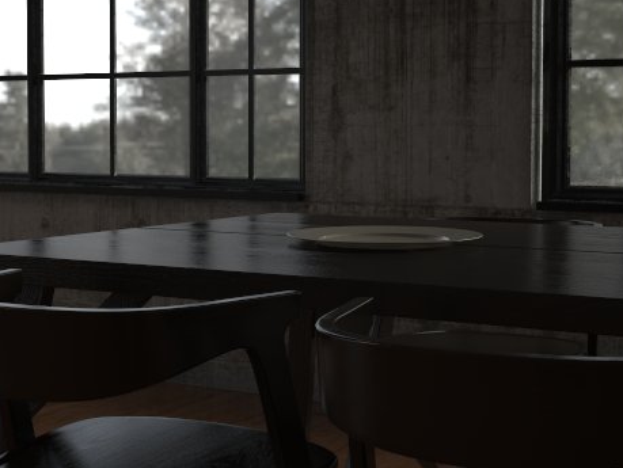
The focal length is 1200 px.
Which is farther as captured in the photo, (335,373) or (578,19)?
(578,19)

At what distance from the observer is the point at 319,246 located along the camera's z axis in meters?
3.15

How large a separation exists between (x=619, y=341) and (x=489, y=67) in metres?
1.31

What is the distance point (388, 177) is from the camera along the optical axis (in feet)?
18.2

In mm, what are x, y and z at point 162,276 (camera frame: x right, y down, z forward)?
(-331, 93, 2687)

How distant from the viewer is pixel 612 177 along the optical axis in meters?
5.11

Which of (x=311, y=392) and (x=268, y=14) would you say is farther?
(x=268, y=14)

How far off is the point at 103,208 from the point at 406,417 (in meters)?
4.80

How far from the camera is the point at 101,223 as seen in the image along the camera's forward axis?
6426 mm

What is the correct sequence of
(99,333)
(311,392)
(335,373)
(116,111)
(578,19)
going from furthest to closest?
(116,111), (578,19), (311,392), (99,333), (335,373)

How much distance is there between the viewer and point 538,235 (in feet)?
11.4

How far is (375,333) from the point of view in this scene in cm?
417

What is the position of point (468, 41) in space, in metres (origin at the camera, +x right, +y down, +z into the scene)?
(0.70, -0.85, 5.29)

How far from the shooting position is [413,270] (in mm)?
2599

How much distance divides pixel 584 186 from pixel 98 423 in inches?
115

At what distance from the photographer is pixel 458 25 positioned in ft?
17.4

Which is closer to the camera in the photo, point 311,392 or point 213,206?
point 311,392

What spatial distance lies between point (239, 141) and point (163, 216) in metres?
0.57

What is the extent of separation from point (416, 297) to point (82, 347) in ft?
2.17

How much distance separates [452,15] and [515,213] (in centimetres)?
93

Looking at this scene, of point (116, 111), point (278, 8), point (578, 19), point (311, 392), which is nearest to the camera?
point (311, 392)

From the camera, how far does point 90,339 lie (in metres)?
2.12

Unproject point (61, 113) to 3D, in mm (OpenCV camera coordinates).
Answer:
(-1377, -668, 6646)
